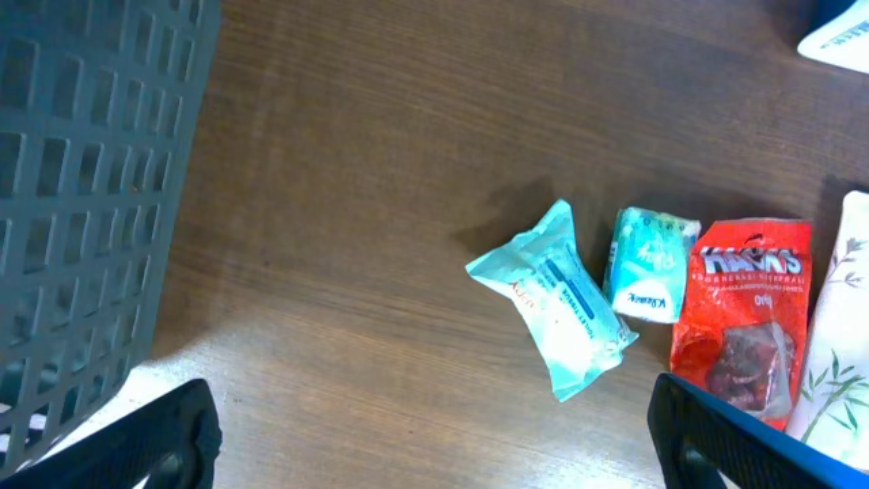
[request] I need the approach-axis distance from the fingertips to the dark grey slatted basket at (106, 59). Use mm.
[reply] Looks like 159 mm.
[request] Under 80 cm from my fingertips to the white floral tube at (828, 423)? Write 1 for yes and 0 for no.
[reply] 1
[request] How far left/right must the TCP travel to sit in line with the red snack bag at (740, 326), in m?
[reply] Probably 0.212 m to the right.
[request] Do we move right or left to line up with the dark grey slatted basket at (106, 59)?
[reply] Hmm, left.
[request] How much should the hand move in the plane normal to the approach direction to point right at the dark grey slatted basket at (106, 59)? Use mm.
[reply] The gripper should go 160 mm to the left and 60 mm up.
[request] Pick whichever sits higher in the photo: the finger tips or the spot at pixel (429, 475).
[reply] The finger tips are higher in the photo.
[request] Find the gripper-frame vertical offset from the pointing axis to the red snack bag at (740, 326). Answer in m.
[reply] The gripper's vertical error to the red snack bag at (740, 326), expressed in its own frame, is 0.112 m down.
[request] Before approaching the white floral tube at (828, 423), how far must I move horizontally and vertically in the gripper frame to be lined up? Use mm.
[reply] The alignment correction needed for the white floral tube at (828, 423) in the tool frame is 275 mm to the right and 174 mm down.
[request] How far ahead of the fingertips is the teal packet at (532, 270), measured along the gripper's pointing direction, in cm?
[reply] About 19.2 cm, forward only.
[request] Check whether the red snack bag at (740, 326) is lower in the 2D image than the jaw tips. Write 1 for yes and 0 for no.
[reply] 0.
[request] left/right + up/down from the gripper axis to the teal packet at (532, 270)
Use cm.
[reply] The alignment correction needed for the teal packet at (532, 270) in the gripper frame is 6.6 cm to the right and 7.6 cm down.
